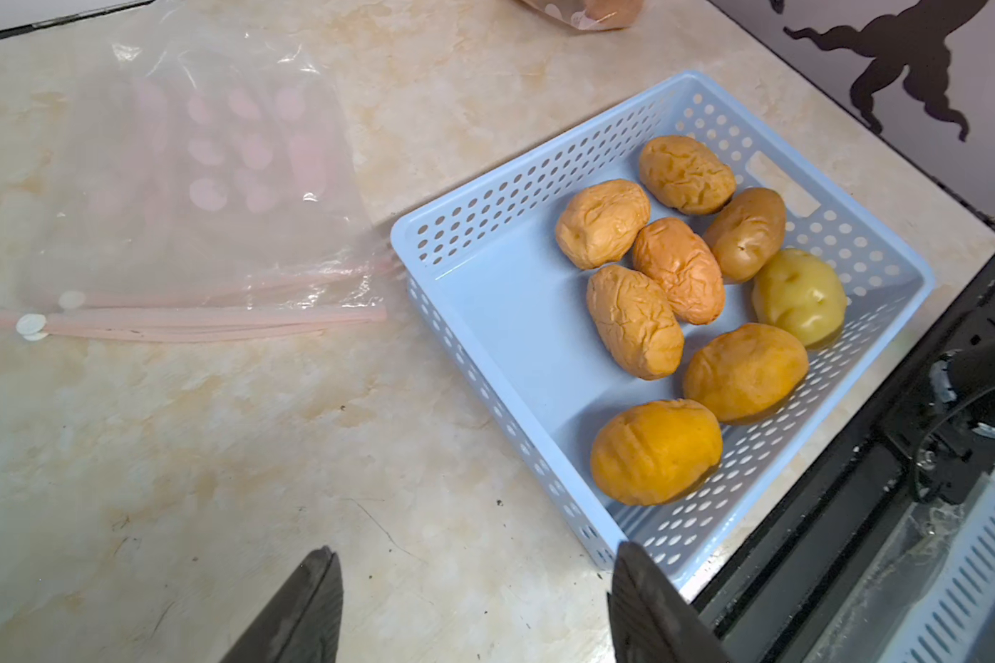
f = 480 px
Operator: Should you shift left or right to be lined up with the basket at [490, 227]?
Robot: right
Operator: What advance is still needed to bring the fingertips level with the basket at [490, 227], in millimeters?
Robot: Looks like 315 mm.
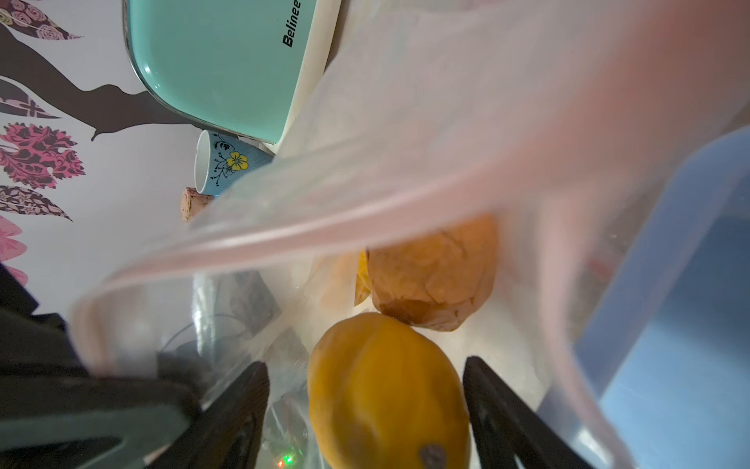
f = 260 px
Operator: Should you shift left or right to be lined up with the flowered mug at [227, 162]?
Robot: left
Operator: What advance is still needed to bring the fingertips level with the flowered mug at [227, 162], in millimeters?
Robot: Looks like 280 mm.
